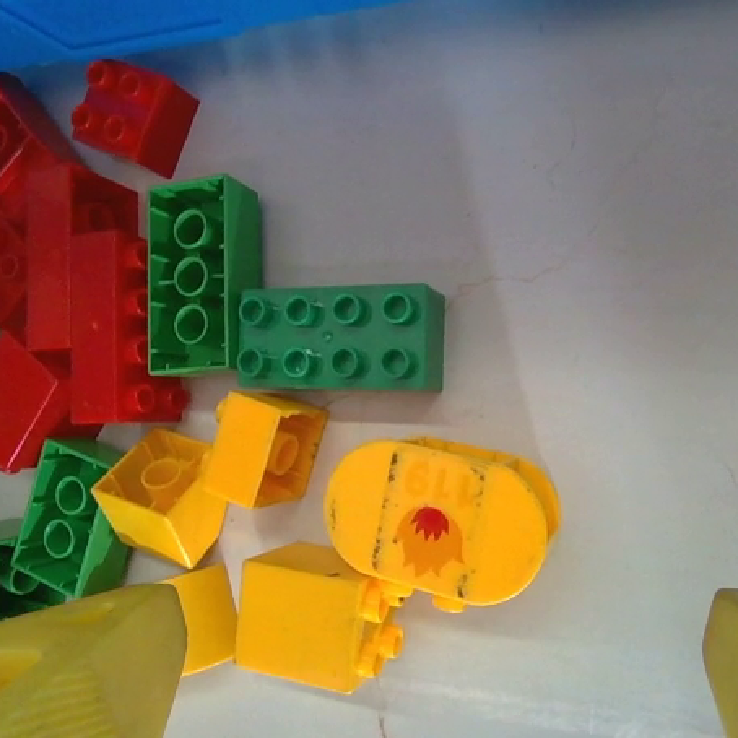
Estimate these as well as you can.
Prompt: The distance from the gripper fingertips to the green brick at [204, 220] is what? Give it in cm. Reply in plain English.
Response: The distance separating the green brick at [204, 220] from the fingertips is 16.3 cm.

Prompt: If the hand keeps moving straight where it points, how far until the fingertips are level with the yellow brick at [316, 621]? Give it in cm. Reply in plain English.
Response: The forward offset of the yellow brick at [316, 621] from the gripper's fingertips along the gripper's pointing direction is 6.2 cm.

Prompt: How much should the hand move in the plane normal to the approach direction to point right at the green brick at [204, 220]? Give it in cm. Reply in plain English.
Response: The sideways and vertical offset from the gripper's axis to the green brick at [204, 220] is 7.9 cm left and 2.9 cm up.

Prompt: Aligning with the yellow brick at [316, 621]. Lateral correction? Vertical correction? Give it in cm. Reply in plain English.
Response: To aim the arm at the yellow brick at [316, 621], jog it 3.6 cm left and 6.6 cm down.

